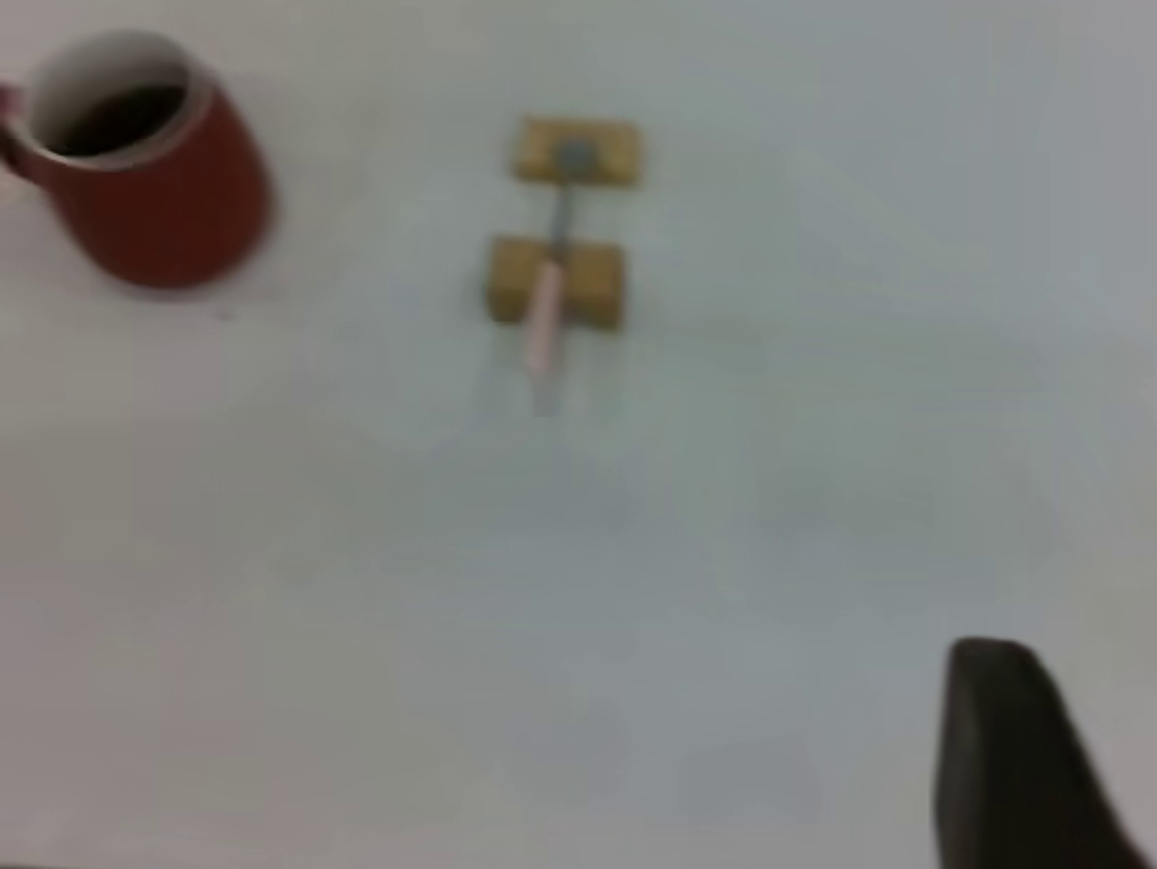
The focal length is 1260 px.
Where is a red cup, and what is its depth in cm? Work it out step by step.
Pixel: (168, 204)
Edges: (65, 223), (219, 84)
Apparent size = sqrt((219 - 65)**2 + (223 - 84)**2) = 207 px
Real size ~ 8.9 cm
Distance = focal length * real size / apparent size = 1260 * 8.9 / 207 = 54.2 cm
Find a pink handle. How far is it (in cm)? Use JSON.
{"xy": [546, 307], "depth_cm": 53.3}
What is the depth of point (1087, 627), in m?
0.514
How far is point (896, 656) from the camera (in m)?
0.507
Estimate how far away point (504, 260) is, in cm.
56.5
